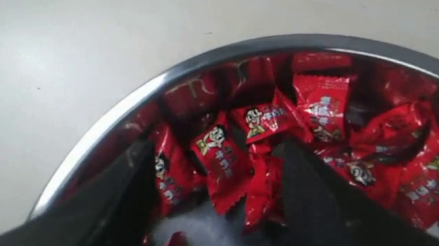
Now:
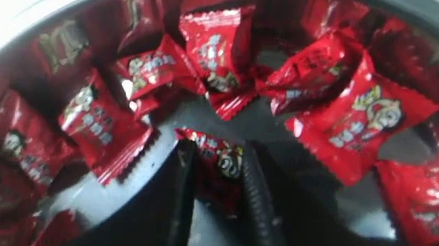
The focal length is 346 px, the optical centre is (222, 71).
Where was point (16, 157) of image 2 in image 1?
[159, 177]
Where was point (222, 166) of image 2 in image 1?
on the gripper
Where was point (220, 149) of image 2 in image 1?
on the gripper
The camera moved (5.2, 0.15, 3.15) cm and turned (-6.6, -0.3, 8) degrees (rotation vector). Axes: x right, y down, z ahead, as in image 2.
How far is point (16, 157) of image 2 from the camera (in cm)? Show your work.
Match in image 1: (159, 177)
Lens distortion: small
Without the rotation = (159, 177) rotated by (6.6, 0.3, -8) degrees = (175, 142)
Parallax in x = 175 - 16 = 159 px
Pixels from centre = 175 - 222 = -47 px
Depth = (focal length * move right - pixels from centre * move ahead) / parallax = (346 * 5.2 - (-47) * 3.15) / 159 = (1799.2 - (-148.05)) / 159 = 1947.25 / 159 = 12.2 cm
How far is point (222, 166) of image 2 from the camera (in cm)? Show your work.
Match in image 1: it moves with the camera, so can't triangulate
Depth ~ 10.2 cm
